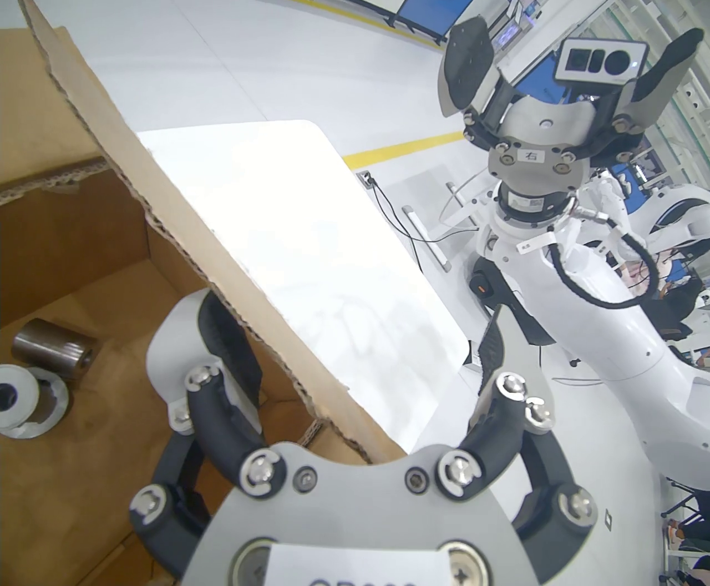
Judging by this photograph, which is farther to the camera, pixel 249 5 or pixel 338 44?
pixel 338 44

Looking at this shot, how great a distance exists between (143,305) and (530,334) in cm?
185.9

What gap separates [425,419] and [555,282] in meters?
0.291

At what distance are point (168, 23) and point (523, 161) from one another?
6.267ft

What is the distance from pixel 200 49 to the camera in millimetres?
1234

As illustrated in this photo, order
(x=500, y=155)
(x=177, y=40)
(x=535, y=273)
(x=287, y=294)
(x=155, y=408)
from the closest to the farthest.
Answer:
(x=500, y=155), (x=155, y=408), (x=535, y=273), (x=287, y=294), (x=177, y=40)

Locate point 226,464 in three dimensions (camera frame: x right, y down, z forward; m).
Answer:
(-0.033, 0.042, 0.064)

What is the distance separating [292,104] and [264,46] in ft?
1.514

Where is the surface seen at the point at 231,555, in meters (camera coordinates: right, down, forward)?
(-0.025, 0.050, 0.047)

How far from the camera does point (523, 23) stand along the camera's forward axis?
3.820m

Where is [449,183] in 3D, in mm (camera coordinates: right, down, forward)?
(710, -882, 2110)

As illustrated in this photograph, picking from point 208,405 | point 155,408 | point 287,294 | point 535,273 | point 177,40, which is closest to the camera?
point 208,405

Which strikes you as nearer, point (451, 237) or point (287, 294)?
point (287, 294)

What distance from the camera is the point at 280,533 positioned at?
5.0cm

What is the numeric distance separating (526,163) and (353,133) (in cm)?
176.2

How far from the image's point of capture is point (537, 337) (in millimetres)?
1588

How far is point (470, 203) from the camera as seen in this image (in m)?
1.331

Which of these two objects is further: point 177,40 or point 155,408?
point 177,40

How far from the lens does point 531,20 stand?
12.308 feet

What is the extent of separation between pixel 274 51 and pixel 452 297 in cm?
185.4

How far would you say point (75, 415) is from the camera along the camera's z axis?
0.212m

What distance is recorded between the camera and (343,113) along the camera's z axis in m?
1.707

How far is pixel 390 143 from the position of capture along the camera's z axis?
6.169 ft
